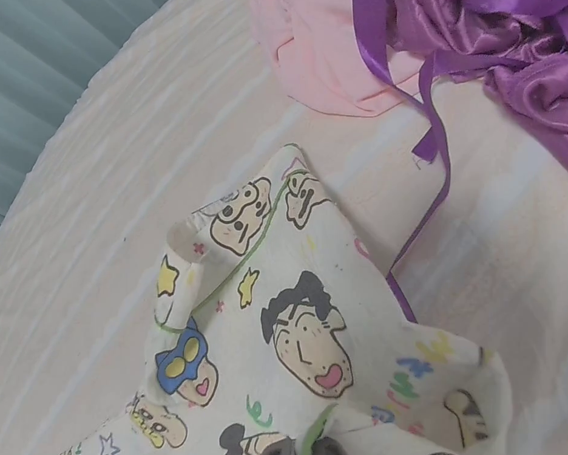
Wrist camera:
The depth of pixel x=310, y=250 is 15 cm.
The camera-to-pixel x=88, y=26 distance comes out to 92 cm.
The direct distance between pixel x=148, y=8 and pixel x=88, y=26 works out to 22 cm.
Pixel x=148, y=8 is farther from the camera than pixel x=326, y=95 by 79 cm.
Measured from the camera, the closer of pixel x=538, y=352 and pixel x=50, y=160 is pixel x=538, y=352.
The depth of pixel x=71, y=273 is 33 cm.
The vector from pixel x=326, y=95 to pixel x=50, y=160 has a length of 77 cm.
